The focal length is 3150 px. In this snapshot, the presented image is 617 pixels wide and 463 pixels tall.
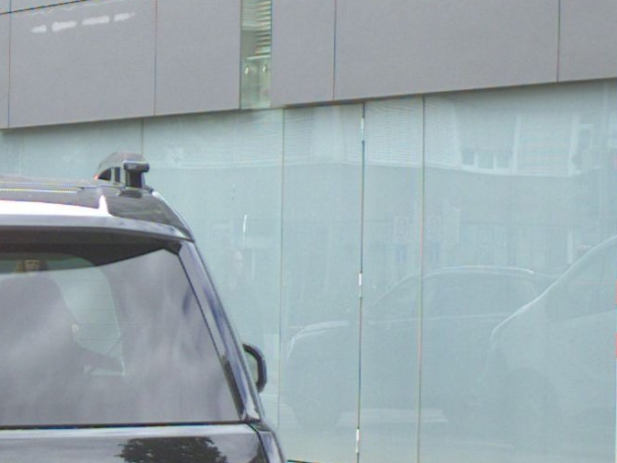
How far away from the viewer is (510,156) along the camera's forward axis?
22205 mm

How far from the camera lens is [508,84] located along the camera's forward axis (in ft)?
72.6

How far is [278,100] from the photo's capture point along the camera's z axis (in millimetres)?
25198

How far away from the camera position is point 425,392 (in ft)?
76.2

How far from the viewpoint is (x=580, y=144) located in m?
21.7

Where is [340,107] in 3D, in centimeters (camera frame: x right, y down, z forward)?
(24, -95, 2423)

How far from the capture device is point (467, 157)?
2274 cm

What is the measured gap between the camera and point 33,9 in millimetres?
29086

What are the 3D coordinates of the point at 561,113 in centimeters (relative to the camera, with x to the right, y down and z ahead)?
(172, -80, 2168)

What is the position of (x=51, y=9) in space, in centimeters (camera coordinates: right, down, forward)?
(-234, -201, 2868)

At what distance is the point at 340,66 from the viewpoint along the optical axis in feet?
79.0

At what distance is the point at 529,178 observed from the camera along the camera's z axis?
22.0m
